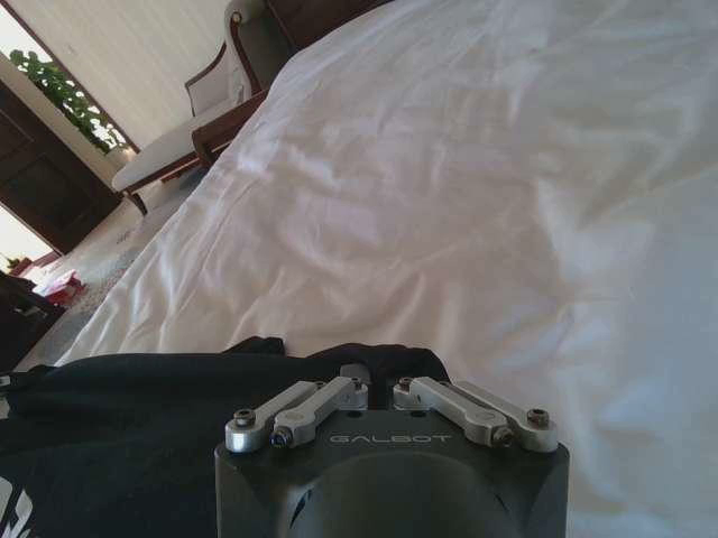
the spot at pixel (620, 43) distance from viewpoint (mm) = 438
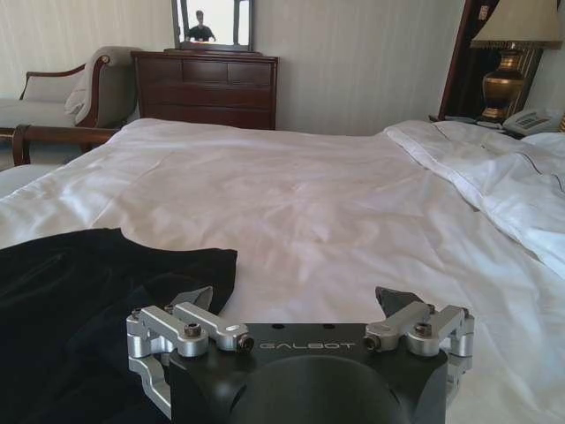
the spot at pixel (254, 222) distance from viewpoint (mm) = 677
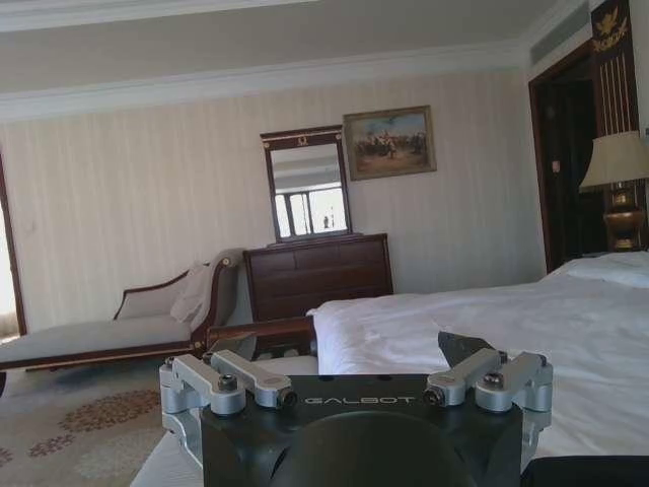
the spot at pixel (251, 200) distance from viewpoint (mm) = 3649
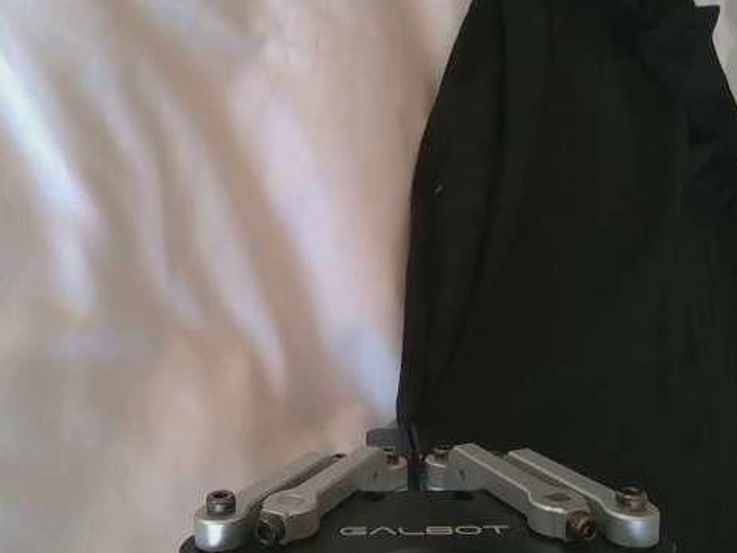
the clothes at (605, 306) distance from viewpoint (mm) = 338
